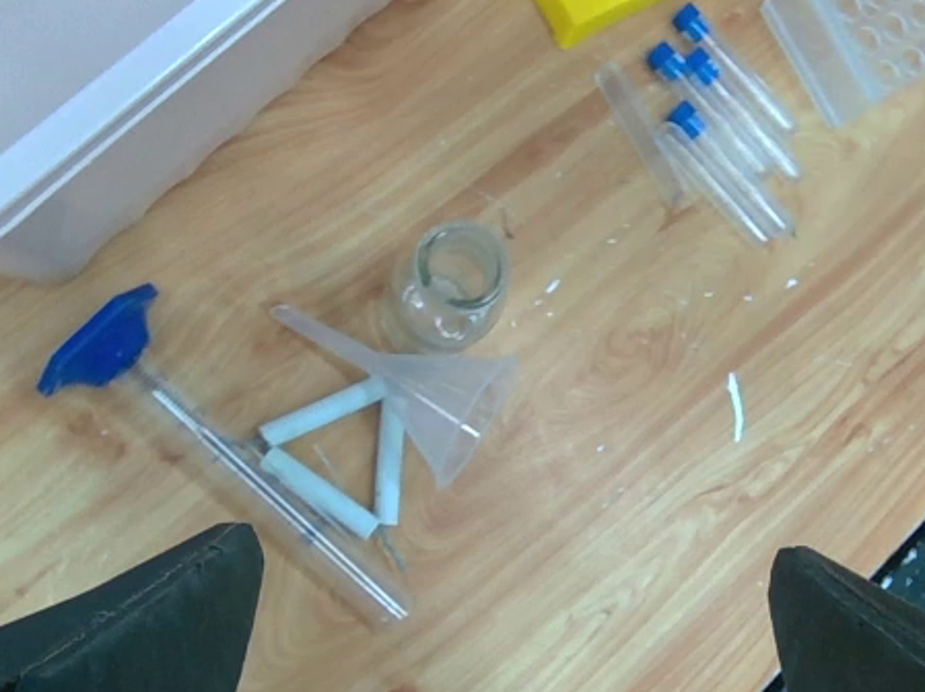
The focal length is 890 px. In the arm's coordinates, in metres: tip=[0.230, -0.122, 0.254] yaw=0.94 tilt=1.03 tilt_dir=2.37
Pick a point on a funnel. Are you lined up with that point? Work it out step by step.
Funnel: at (452, 388)
Going straight down, the gripper lands at: (388, 558)
Offset right in the image ≈ 0.020 m
Offset up in the image ≈ 0.069 m
Image right, in the arm's axes = (cos(yaw), sin(yaw)) = (cos(0.94), sin(0.94)) = (0.590, 0.808)
Image up, in the arm's axes = (-sin(yaw), cos(yaw)) = (-0.808, 0.590)
Move = offset right · image right + offset up · image up = 0.020 · (0.590, 0.808) + 0.069 · (-0.808, 0.590) = (-0.044, 0.057) m
Target = tip + move = (0.230, -0.122) + (-0.044, 0.057) = (0.186, -0.065) m
Distance to move = √((-0.044)² + 0.057²) = 0.072 m
Lined up (within 0.02 m)? 0.072 ≥ 0.02, so no
